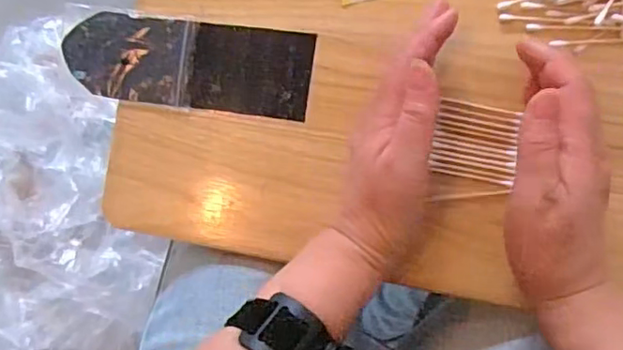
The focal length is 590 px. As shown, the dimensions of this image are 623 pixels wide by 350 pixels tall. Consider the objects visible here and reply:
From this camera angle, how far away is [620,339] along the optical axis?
12.48 inches

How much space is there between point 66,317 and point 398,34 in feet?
2.17

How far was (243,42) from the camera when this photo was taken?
16.56 inches

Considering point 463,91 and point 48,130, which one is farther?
point 48,130

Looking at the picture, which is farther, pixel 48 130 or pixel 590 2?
pixel 48 130

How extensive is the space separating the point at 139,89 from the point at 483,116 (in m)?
0.24

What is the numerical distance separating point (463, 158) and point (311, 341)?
167 millimetres

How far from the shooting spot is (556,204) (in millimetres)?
312

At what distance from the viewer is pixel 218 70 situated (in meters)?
0.42

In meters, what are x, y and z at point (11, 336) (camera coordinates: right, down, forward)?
(-0.389, 0.210, 0.765)

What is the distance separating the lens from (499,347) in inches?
16.34

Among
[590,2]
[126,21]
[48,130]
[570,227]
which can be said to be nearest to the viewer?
[570,227]

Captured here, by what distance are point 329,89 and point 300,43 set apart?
38 millimetres

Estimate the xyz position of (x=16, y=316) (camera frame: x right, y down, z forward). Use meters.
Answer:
(-0.414, 0.199, 0.828)

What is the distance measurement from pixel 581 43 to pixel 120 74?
314 mm

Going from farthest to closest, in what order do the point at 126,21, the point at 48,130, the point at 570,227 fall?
the point at 48,130 > the point at 126,21 > the point at 570,227

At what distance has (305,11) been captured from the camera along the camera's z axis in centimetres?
41.5

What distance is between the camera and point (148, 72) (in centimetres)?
42.4

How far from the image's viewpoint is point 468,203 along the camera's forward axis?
0.40m

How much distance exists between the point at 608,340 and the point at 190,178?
10.88 inches

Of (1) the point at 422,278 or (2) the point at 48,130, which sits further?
(2) the point at 48,130

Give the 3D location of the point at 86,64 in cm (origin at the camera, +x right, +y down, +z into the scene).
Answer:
(-16.1, -7.9, 42.9)

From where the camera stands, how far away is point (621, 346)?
315 mm
